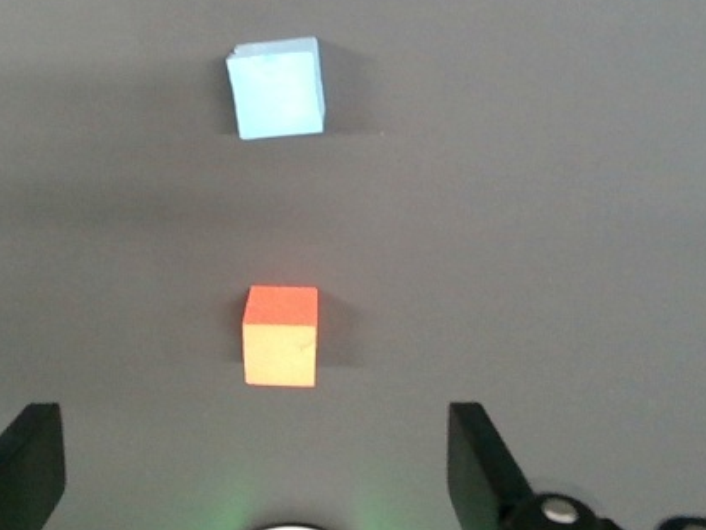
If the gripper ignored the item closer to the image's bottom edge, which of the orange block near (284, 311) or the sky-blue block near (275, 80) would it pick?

the sky-blue block

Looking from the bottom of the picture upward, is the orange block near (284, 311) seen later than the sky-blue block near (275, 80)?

no

